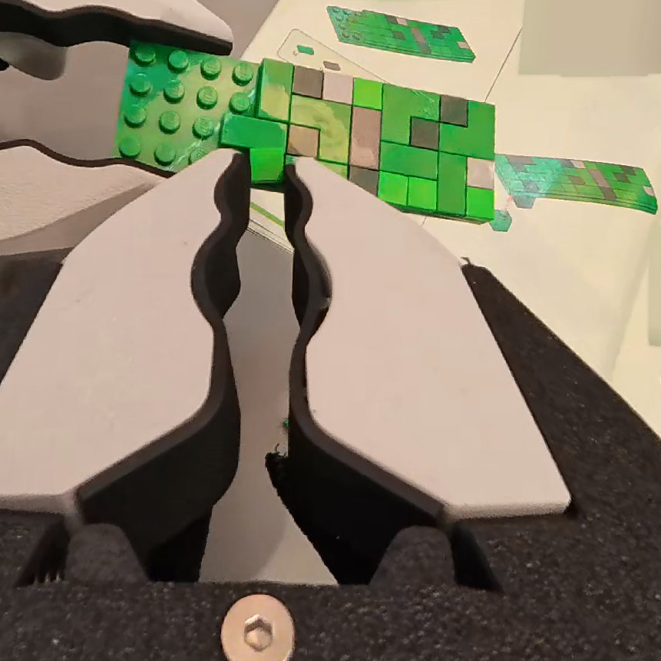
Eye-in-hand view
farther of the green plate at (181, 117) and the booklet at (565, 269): the booklet
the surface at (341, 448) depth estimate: 7.3 centimeters
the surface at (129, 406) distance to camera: 7.3 centimeters
